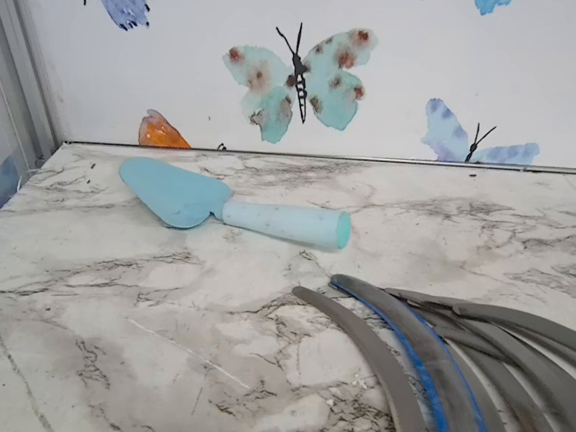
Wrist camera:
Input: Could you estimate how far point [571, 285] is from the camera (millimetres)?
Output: 321 mm.
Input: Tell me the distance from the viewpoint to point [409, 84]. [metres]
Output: 0.46 m.
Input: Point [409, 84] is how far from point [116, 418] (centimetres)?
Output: 39 cm.
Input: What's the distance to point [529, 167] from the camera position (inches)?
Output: 19 in.
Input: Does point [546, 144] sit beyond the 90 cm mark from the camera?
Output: Nope.
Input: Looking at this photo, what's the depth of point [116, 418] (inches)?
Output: 8 in.
